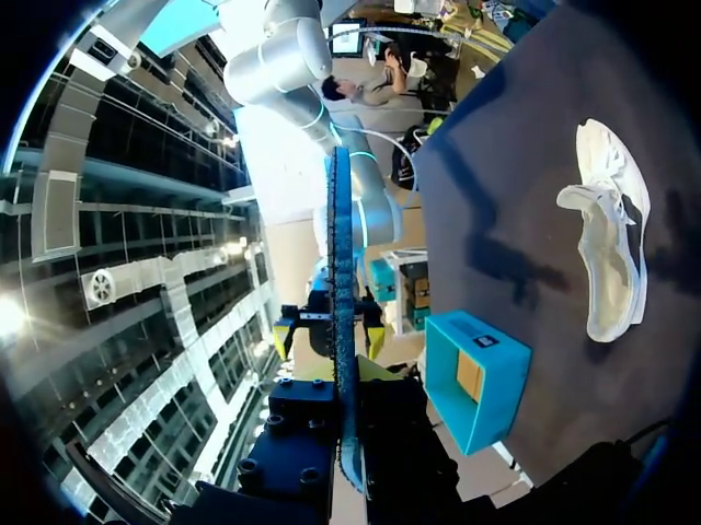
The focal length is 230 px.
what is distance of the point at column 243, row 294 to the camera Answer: 5.77 m
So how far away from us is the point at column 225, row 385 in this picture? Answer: 4.33 m
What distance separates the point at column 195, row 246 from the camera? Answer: 4.42 m
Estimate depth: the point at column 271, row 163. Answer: 1.70 m
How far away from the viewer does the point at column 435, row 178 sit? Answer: 0.79 m
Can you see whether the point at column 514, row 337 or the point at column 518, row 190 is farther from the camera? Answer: The point at column 514, row 337
